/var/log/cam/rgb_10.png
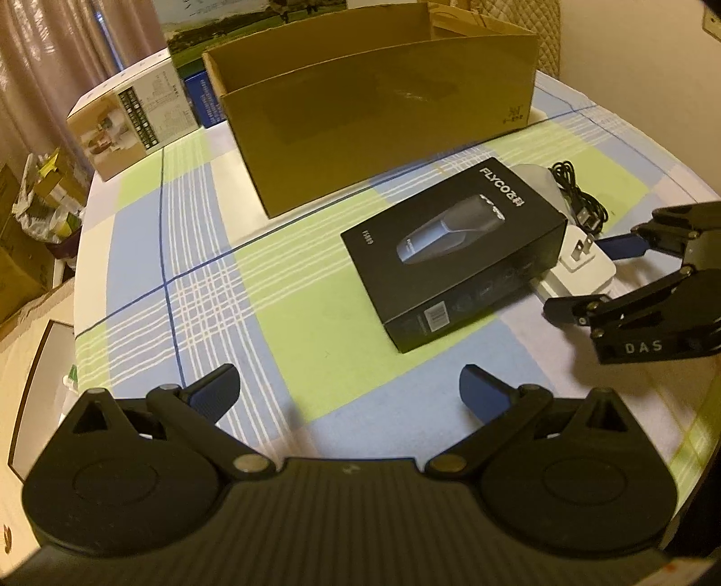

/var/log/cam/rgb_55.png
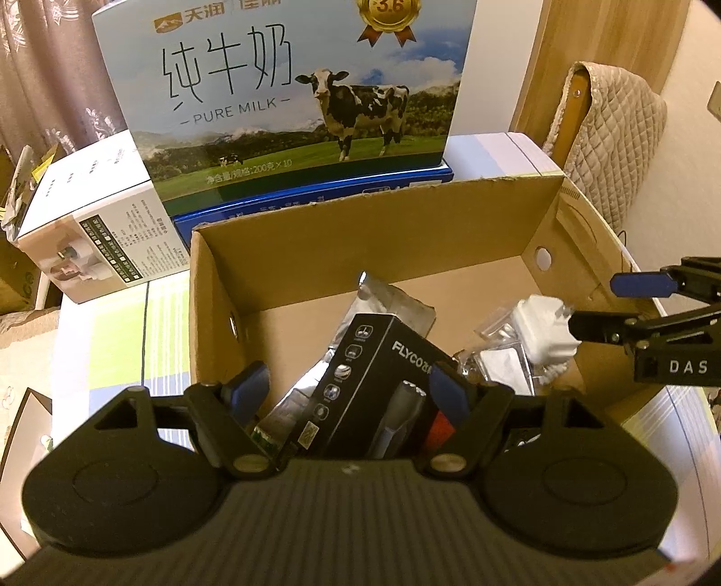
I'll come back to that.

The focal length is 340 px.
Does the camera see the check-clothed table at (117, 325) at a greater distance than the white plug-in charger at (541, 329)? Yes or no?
yes
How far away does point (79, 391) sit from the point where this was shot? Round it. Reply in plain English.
Along the camera's viewing axis, point (79, 391) is 0.25 m out.
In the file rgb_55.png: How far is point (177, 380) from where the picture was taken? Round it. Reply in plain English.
Judging by eye, point (177, 380) is 0.28 m from the camera.
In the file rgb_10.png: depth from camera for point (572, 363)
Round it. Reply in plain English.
Point (572, 363) sits 0.18 m from the camera.
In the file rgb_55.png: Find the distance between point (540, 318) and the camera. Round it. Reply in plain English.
Point (540, 318) appears at a camera distance of 0.27 m.
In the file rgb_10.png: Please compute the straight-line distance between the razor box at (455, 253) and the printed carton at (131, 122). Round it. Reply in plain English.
The actual distance between the razor box at (455, 253) and the printed carton at (131, 122) is close to 0.46 m.
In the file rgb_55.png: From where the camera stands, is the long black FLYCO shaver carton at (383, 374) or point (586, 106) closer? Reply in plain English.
Between the long black FLYCO shaver carton at (383, 374) and point (586, 106), the one closer to the camera is the long black FLYCO shaver carton at (383, 374).
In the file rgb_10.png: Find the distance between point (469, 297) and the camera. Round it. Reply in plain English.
From the lens, point (469, 297) is about 0.18 m away.
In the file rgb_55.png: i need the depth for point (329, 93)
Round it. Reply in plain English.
Point (329, 93) has a depth from the camera of 0.22 m.
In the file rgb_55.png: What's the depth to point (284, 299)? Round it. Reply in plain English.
The camera is separated from point (284, 299) by 0.31 m.
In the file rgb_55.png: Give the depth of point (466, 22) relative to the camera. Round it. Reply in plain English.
From where the picture was taken, point (466, 22) is about 0.18 m away.
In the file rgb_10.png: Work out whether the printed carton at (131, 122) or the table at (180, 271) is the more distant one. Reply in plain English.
Between the table at (180, 271) and the printed carton at (131, 122), the one that lies farther from the camera is the printed carton.
